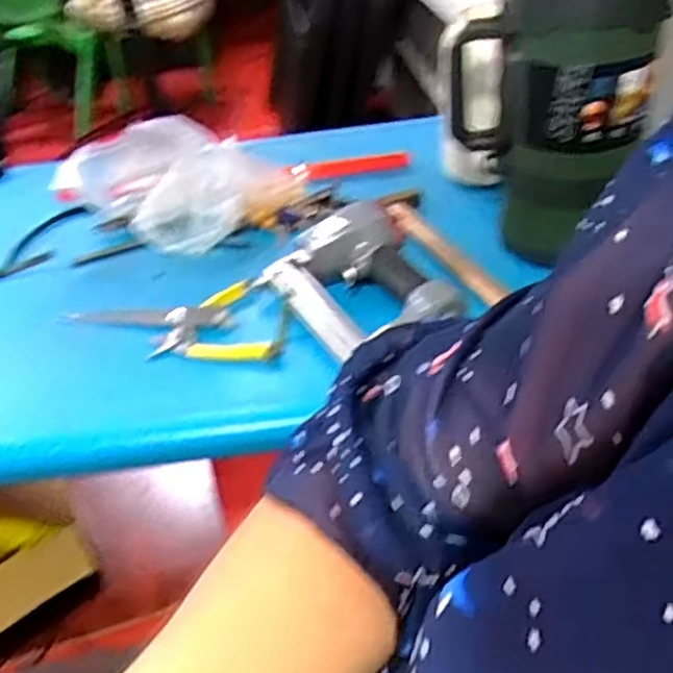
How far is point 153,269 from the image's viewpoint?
827 millimetres

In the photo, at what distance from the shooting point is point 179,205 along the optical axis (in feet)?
2.68

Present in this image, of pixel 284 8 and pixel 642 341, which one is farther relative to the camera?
pixel 284 8

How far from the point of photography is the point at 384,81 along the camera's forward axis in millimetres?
2748

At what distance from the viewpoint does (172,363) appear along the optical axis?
0.68 m

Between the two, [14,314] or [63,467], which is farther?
[14,314]

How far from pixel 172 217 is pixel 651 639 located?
72.5 cm

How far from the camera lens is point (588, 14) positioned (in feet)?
1.95

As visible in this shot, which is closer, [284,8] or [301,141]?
[301,141]

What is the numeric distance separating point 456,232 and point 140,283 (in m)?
0.38

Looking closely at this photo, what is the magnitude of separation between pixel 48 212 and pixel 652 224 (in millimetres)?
911

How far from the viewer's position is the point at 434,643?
239mm

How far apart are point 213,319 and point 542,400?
52.9 cm

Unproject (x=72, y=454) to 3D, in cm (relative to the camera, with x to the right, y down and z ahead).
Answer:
(-23.4, 10.5, 61.6)

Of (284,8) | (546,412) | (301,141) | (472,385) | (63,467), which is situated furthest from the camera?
(284,8)

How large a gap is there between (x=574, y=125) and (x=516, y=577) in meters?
0.55

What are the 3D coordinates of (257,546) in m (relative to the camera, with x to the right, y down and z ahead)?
(-0.031, 0.083, 0.274)

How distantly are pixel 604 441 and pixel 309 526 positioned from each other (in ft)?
0.41

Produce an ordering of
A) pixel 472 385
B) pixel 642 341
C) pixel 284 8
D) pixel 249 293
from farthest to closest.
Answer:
pixel 284 8 > pixel 249 293 > pixel 472 385 > pixel 642 341

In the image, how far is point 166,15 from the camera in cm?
263.4

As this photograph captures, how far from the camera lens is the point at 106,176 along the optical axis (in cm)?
90.3

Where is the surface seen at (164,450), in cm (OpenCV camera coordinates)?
(-15.3, 10.1, 61.6)

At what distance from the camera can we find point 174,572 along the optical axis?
1.13m
